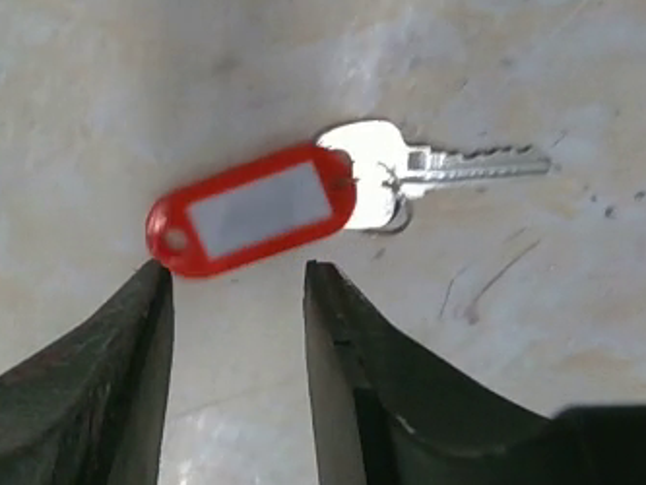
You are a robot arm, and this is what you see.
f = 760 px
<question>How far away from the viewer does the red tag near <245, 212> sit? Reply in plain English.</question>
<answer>It's roughly 0.169 m from the lens.</answer>
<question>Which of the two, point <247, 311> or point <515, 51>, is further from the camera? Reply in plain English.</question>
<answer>Probably point <247, 311>.</answer>
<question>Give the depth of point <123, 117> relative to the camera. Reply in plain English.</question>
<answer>Looks like 0.156 m.</answer>
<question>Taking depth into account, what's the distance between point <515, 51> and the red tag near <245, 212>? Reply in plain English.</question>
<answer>Just about 0.067 m.</answer>
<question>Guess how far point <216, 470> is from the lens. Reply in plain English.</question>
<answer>Its depth is about 0.209 m.</answer>
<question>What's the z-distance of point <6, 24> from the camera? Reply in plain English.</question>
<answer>0.143 m, roughly.</answer>
